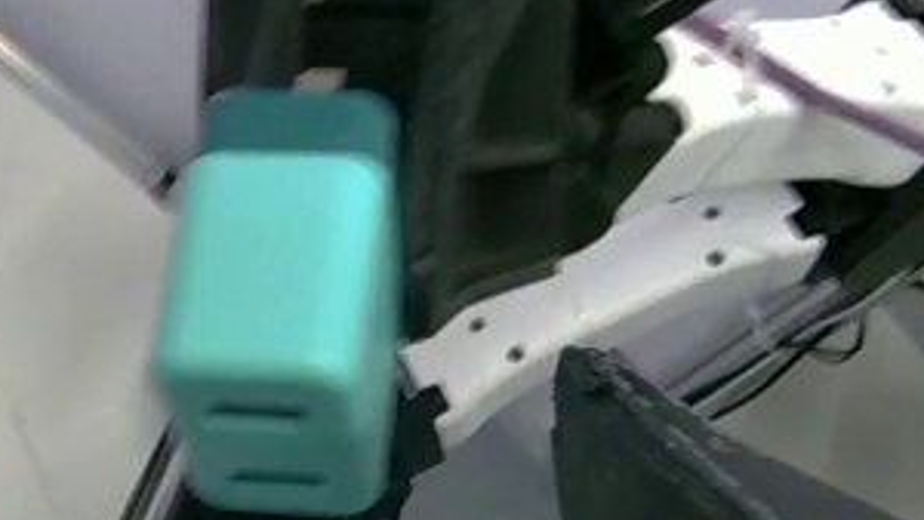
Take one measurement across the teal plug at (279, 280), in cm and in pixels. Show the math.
Actual size: about 5.7 cm
Opposite edges: (266, 513), (290, 92)
Apparent size = sqrt((290 - 266)^2 + (513 - 92)^2) = 422 px
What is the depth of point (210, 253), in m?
0.149
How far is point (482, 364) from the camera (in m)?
0.535
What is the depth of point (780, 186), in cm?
53.0
